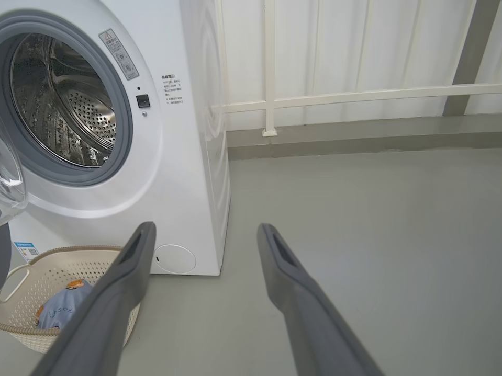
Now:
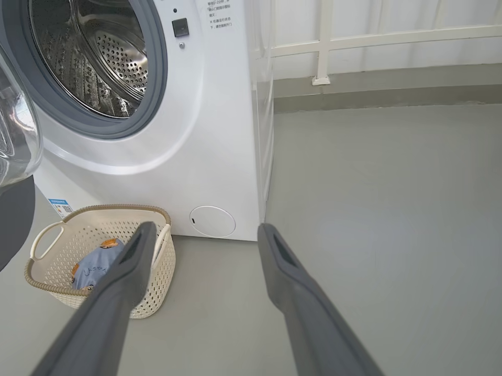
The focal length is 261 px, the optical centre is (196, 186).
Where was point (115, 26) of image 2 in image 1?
[87, 86]
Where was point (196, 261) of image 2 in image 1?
[159, 298]
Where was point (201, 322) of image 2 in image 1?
[164, 356]
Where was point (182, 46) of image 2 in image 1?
[144, 114]
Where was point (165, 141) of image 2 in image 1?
[131, 188]
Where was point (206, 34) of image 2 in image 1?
[163, 107]
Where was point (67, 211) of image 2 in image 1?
[32, 254]
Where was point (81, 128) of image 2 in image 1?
[53, 176]
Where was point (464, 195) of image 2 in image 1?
[386, 228]
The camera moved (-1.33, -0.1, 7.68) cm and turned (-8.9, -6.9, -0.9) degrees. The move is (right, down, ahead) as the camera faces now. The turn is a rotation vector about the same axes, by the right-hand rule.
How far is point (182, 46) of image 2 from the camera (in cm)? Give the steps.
Same point in image 1: (144, 114)
Lens distortion: small
Corrected for the turn = (144, 114) rotated by (8.9, 6.9, 0.9) degrees = (176, 69)
Parallax in y = 69 - 46 = 23 px
Pixels from centre = 69 - 186 = -117 px
Depth = (focal length × move down - pixels from centre × move ahead) / parallax = (261 × (-0.1) - (-117) × 7.68) / 23 = (-26.1 - (-898.56)) / 23 = 872.46 / 23 = 37.9 cm
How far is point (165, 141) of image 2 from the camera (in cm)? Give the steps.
Same point in image 1: (131, 188)
Lens distortion: small
Corrected for the turn = (131, 188) rotated by (8.9, 6.9, 0.9) degrees = (163, 147)
Parallax in y = 147 - 141 = 6 px, too small to triangulate
Depth ≈ 49.6 cm
